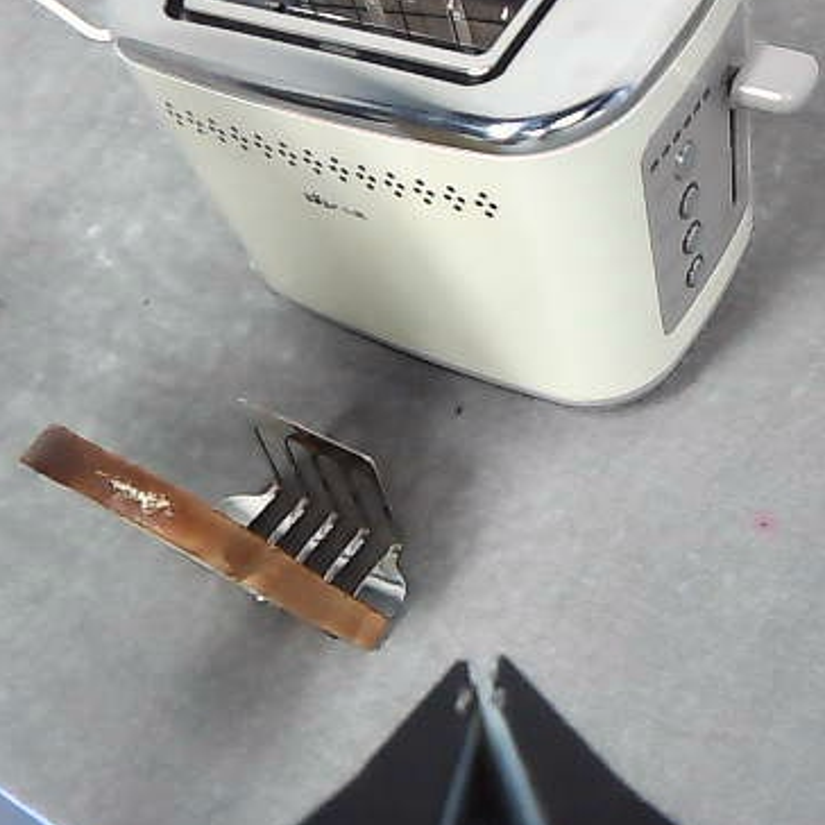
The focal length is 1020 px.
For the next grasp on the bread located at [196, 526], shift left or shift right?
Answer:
Left
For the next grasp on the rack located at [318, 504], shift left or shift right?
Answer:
Left
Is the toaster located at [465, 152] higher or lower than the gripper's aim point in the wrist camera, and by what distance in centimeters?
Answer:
Up 5.3 centimeters
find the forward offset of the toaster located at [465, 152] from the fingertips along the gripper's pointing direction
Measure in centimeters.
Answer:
25.9 centimeters
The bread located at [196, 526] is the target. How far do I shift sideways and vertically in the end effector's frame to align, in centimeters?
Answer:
Left 9.6 centimeters, down 6.3 centimeters
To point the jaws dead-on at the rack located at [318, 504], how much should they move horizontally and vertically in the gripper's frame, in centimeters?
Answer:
Left 7.8 centimeters, down 10.9 centimeters
